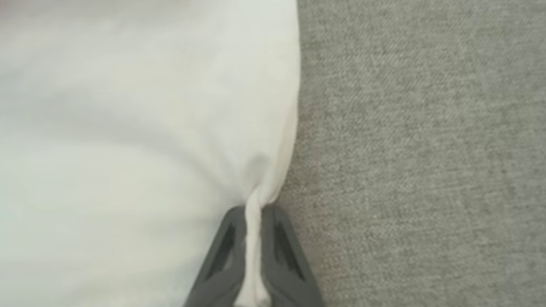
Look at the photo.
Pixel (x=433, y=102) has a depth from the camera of 11 centimeters.
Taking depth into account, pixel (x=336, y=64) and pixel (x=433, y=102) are 3 centimeters apart.
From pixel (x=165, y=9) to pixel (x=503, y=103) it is 9 centimeters.
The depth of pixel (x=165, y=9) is 11 centimeters.
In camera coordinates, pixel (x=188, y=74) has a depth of 11 centimeters.
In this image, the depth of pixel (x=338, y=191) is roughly 10 centimeters.
